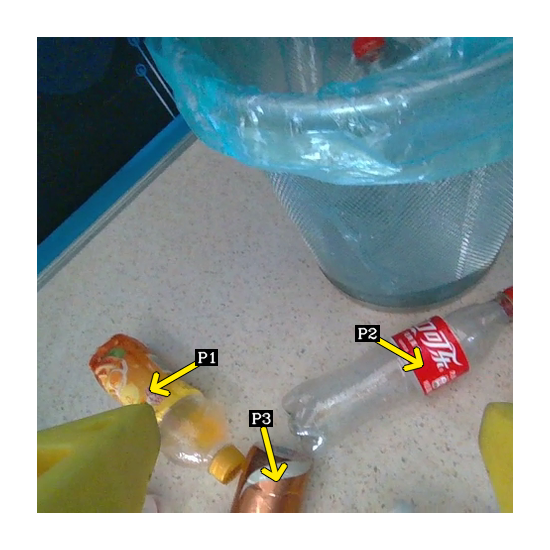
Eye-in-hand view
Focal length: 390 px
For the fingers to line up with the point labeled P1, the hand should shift 16.0 centimeters to the left.
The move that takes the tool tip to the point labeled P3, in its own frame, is 3.1 centimeters to the left, 20.9 centimeters down and 13.9 centimeters forward.
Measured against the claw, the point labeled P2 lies right.
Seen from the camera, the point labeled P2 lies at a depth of 32.4 centimeters.
